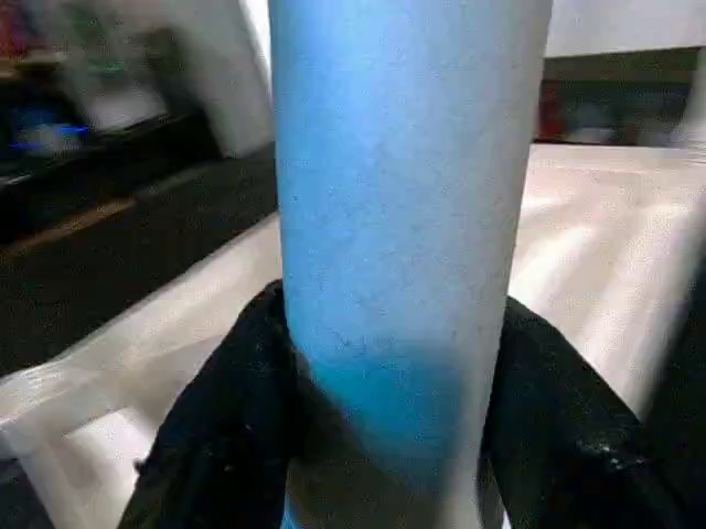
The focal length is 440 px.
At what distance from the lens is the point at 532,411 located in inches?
2.96

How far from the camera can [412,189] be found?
0.063 metres

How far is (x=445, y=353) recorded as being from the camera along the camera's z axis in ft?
0.240

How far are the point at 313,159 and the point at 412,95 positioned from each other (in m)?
0.017

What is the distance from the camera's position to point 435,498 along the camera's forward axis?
0.278 ft

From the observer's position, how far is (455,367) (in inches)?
2.96

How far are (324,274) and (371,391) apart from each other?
22mm

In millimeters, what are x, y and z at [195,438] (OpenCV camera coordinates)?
(-21, 24, 63)

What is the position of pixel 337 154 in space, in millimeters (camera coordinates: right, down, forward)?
(-1, -17, 64)

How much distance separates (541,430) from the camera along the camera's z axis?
72 millimetres

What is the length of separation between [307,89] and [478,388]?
0.059 metres

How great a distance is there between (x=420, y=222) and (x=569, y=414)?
0.126 feet

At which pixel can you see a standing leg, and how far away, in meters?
(408, 220), 0.064 meters

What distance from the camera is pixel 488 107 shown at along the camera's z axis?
0.060 meters

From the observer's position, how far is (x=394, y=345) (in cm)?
7.2
